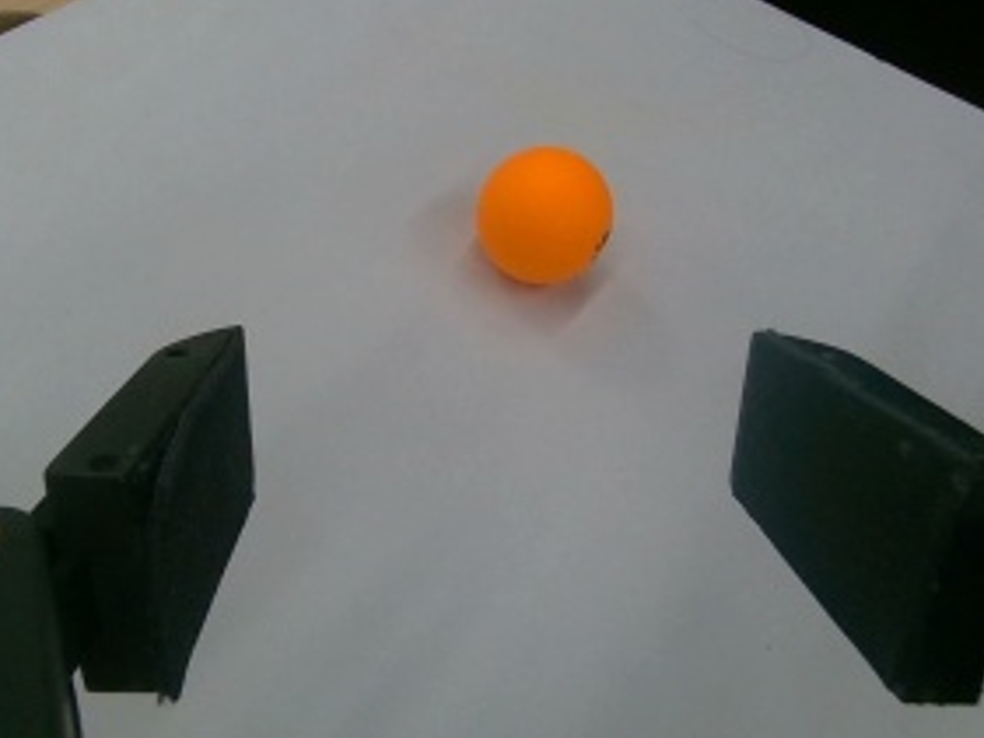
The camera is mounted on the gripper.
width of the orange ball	38mm
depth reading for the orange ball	214mm
